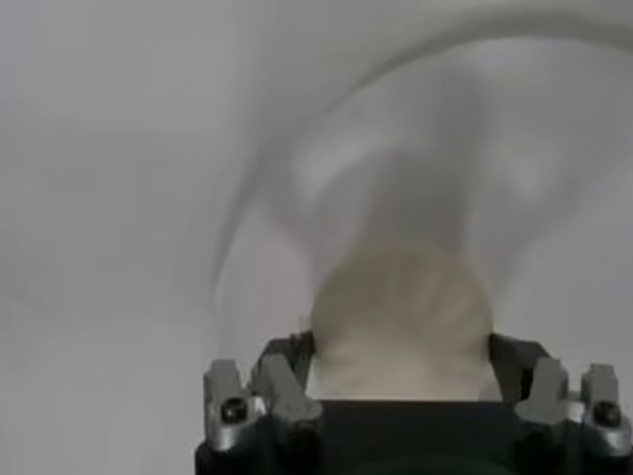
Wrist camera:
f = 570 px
Can you tell me whether pixel column 475, row 431 or pixel column 422, row 9 is closer to the camera?
Answer:
pixel column 475, row 431
